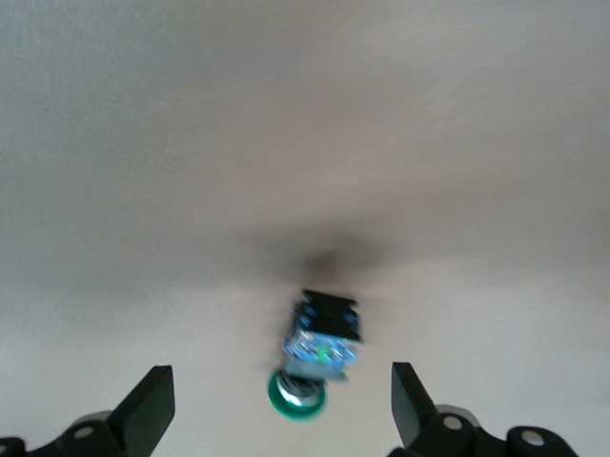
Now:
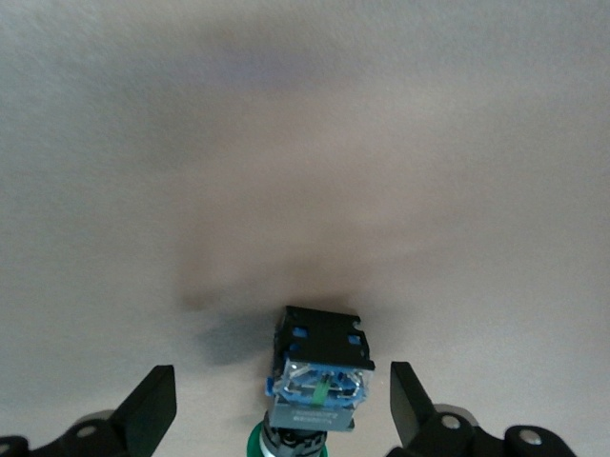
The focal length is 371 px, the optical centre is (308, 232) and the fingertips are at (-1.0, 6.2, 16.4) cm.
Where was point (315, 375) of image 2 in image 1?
[319, 342]
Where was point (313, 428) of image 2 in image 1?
[317, 379]
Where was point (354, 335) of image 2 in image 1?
[350, 315]
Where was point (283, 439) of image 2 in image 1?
[294, 381]
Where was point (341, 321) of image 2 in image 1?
[341, 303]
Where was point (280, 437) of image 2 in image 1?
[292, 380]
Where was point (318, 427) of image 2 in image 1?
[321, 379]
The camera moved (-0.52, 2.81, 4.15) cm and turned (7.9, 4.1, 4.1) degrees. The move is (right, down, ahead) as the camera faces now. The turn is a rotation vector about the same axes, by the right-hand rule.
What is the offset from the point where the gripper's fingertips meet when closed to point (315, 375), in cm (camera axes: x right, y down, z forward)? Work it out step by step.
In image 1: (319, 342)
Lens distortion: small
Corrected for the turn = (319, 342) rotated by (-7.9, -4.1, -4.1) degrees = (302, 400)
Parallax in y = 400 - 375 = 25 px
Pixels from centre = 400 - 232 = 168 px
Depth = (focal length * move down - pixels from centre * move ahead) / parallax = (371 * 2.81 - 168 * 4.15) / 25 = (1042.51 - 697.2) / 25 = 345.31 / 25 = 13.8 cm
Right of the camera = (x - centre x) * depth / focal length = (315 - 308) * 13.8 / 371 = 0.3 cm
Down from the camera = (y - centre y) * depth / focal length = (375 - 232) * 13.8 / 371 = 5.3 cm
Offset = (right, down, depth) - fingertips = (0.3, 5.3, 13.8) - (-1.0, 6.2, 16.4) = (1.3, -0.9, -2.6) cm
If I closed now, would that point be between the fingertips? maybe
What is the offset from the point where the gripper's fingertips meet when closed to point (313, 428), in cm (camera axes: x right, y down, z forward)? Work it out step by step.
In image 1: (317, 379)
Lens distortion: small, but the shift is too small to rely on once the turn is undone
Estimated depth ~ 14.7 cm
Right of the camera = (x - centre x) * depth / focal length = (313 - 308) * 14.7 / 371 = 0.2 cm
Down from the camera = (y - centre y) * depth / focal length = (428 - 232) * 14.7 / 371 = 7.8 cm
Offset = (right, down, depth) - fingertips = (0.2, 7.8, 14.7) - (-1.0, 6.2, 16.4) = (1.2, 1.6, -1.7) cm
If I closed now, would that point be between the fingertips? maybe
